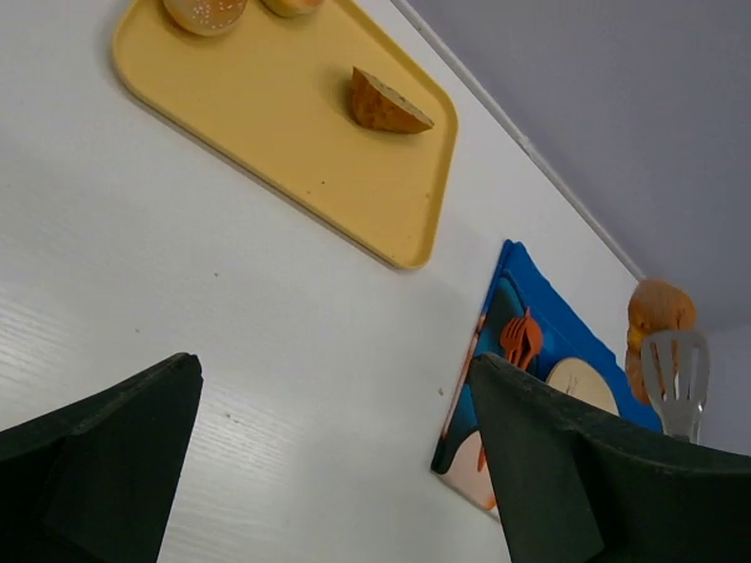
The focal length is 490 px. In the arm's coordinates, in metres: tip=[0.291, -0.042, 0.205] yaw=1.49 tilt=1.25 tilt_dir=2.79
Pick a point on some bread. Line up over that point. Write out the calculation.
Bread: pixel (379, 106)
Spot straight below the gripper: (148, 400)
Gap right in the image ~ 0.156 m
Gap up in the image ~ 0.254 m
Image right, in the arm's axes = (cos(yaw), sin(yaw)) = (cos(1.49), sin(1.49)) = (0.081, 0.997)
Image up, in the arm's axes = (-sin(yaw), cos(yaw)) = (-0.997, 0.081)
Move = gap right * image right + gap up * image up = 0.156 * (0.081, 0.997) + 0.254 * (-0.997, 0.081) = (-0.241, 0.176) m
Target = tip + move = (0.291, -0.042) + (-0.241, 0.176) = (0.050, 0.134) m
Distance to move = sqrt((-0.241)**2 + 0.176**2) = 0.298 m
Already lined up (within 0.02 m)? 0.298 >= 0.02, so no
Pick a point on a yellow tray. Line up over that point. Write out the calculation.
Yellow tray: pixel (259, 90)
Spot straight below the gripper: (148, 400)
Gap right in the image ~ 0.058 m
Gap up in the image ~ 0.243 m
Image right, in the arm's axes = (cos(yaw), sin(yaw)) = (cos(1.49), sin(1.49)) = (0.081, 0.997)
Image up, in the arm's axes = (-sin(yaw), cos(yaw)) = (-0.997, 0.081)
Move = gap right * image right + gap up * image up = 0.058 * (0.081, 0.997) + 0.243 * (-0.997, 0.081) = (-0.238, 0.078) m
Target = tip + move = (0.291, -0.042) + (-0.238, 0.078) = (0.053, 0.036) m
Distance to move = sqrt((-0.238)**2 + 0.078**2) = 0.250 m
Already lined up (within 0.02 m)? 0.250 >= 0.02, so no
